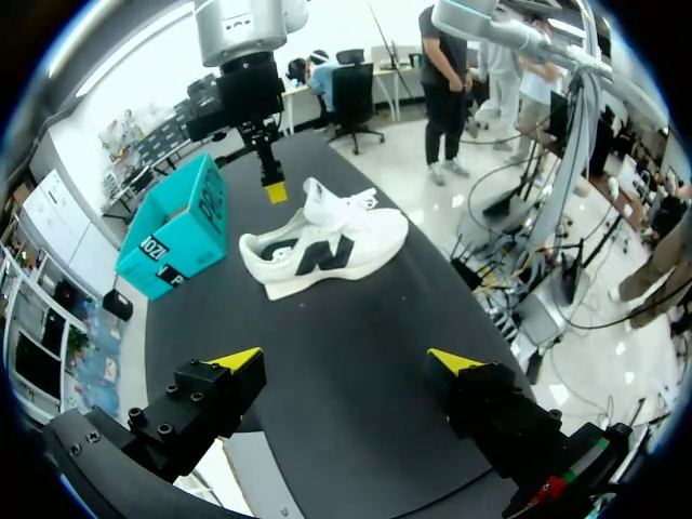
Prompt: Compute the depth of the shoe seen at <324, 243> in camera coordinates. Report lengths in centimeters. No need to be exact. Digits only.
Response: 35

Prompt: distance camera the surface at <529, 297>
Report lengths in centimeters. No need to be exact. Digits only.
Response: 74

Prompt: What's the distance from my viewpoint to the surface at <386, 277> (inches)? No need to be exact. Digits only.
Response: 15

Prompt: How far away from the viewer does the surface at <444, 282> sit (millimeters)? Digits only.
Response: 362

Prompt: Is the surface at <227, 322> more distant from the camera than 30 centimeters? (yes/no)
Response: Yes

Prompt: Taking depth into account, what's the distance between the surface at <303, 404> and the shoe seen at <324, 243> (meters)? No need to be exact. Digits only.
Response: 0.25

